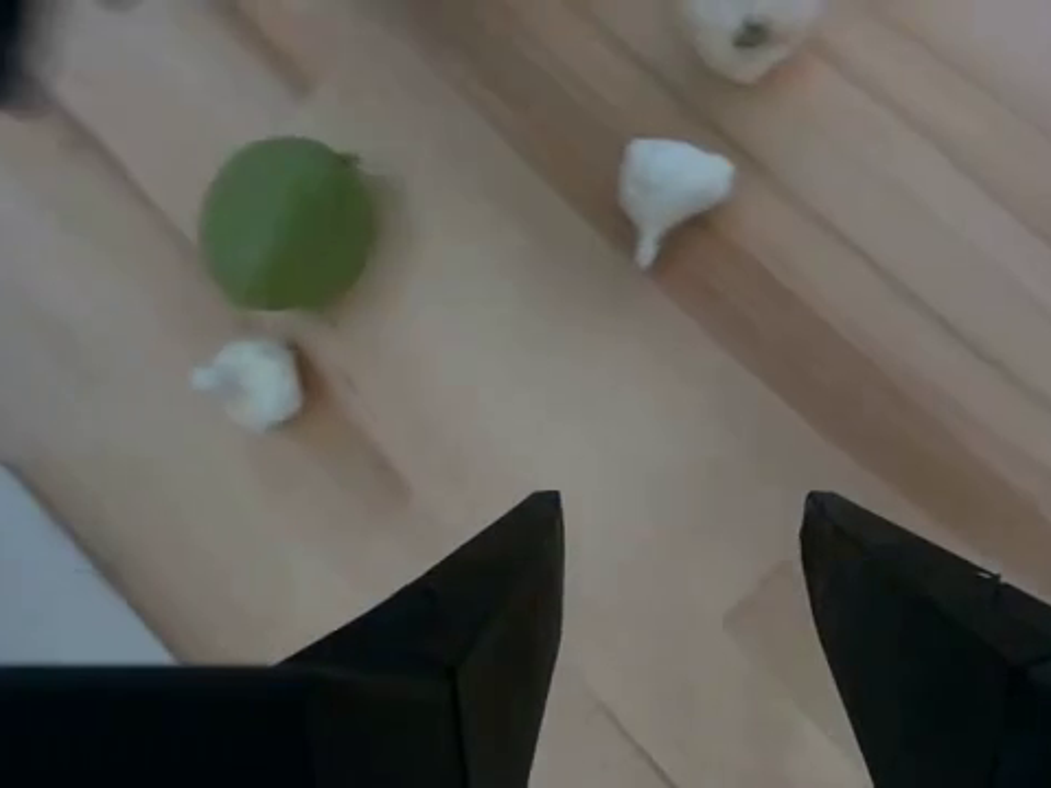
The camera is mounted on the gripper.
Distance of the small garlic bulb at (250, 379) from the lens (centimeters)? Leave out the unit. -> 24
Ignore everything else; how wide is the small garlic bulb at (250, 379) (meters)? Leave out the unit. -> 0.03
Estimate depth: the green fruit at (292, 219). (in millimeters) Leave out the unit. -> 227
